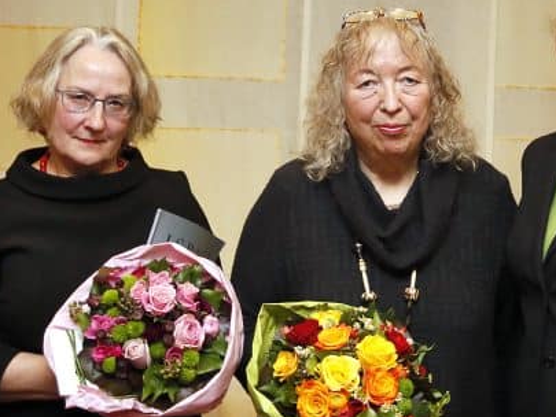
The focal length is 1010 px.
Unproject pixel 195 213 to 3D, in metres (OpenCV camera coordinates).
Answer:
(-0.21, 0.01, 2.54)

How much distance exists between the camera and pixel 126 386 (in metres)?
1.99

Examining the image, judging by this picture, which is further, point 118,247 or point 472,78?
point 472,78

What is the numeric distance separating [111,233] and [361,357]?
0.70m

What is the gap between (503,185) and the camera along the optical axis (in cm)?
256

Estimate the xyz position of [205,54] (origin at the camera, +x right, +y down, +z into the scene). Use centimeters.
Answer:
(-30, -63, 411)

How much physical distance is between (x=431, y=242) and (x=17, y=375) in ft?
3.25

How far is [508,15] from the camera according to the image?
411 centimetres

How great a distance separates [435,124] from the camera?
2.51m

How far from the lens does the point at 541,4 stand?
162 inches

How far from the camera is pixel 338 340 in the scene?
205cm

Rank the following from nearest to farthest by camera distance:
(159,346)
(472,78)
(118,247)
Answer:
(159,346) < (118,247) < (472,78)

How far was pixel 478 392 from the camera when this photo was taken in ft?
7.74

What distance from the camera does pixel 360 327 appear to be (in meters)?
2.11

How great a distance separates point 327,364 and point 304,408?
99mm

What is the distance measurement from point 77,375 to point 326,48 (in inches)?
93.4

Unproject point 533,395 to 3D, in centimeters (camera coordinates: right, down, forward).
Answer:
(59, 43, 235)

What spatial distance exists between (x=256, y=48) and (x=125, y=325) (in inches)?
91.4

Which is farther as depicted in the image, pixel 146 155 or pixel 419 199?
pixel 146 155

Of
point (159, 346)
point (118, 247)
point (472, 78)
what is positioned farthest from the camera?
point (472, 78)

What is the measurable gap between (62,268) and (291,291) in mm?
552

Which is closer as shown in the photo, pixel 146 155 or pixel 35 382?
pixel 35 382

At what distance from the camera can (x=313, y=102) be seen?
2.58 metres
